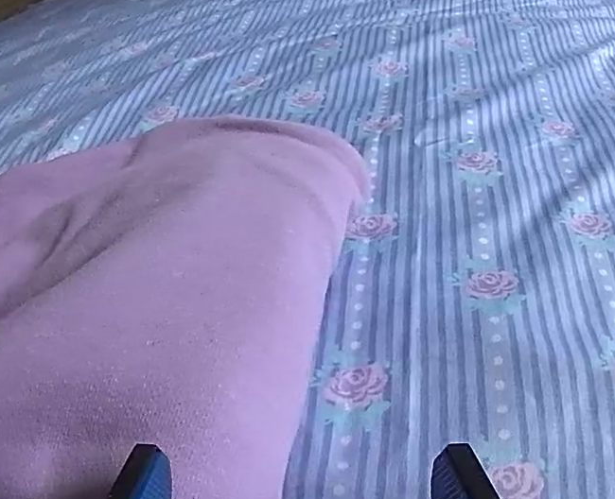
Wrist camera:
Prompt: Estimate how far from the lens the garment at pixel (149,302) is.
Response: Depth: 15.9 cm.

Prompt: The surface at (39,215) vs the surface at (603,91), which is nearer the lens?
Response: Pretty sure it's the surface at (39,215).

Prompt: If I drew a straight line from the garment at pixel (149,302) to the surface at (603,91), how long would it be?
Response: Close to 33.5 cm.

Prompt: The surface at (259,4) or the surface at (396,186): which one is nearer the camera?
Response: the surface at (396,186)

Prompt: What is the distance between the camera and the surface at (135,241)?
Response: I'd say 17.9 cm.

Prompt: what is distance of the surface at (106,404) to the camera
Response: I'd say 13.4 cm.

Prompt: Camera-to-surface at (163,369) range?
Response: It's roughly 14.2 cm from the lens.

Prompt: I'm wondering how far the surface at (396,186) is from the surface at (163,369).
Response: 17.6 cm

